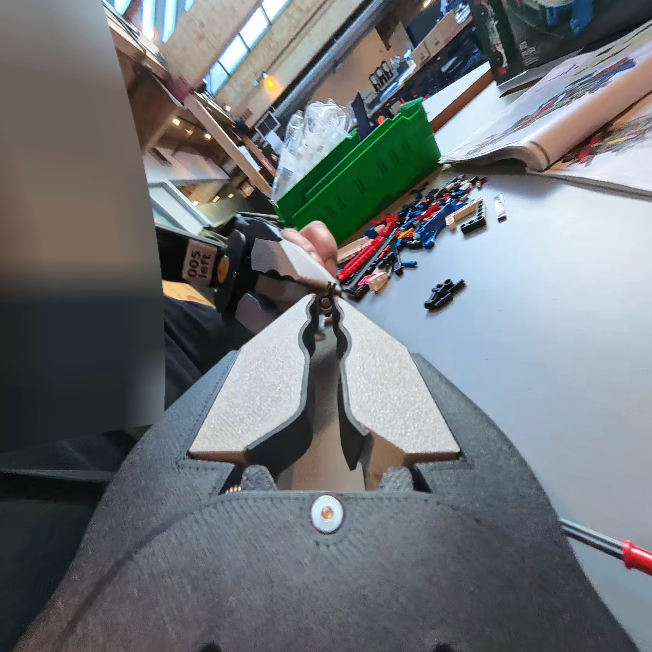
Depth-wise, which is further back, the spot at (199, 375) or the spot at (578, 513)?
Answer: The spot at (199, 375), I'd say.
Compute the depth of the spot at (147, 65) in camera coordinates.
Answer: 3626 millimeters or so.
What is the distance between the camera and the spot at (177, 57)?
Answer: About 3967 millimeters from the camera.
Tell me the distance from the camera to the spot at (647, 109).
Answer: I'd say 217 millimeters.
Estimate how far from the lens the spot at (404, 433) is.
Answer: Maybe 68 millimeters.
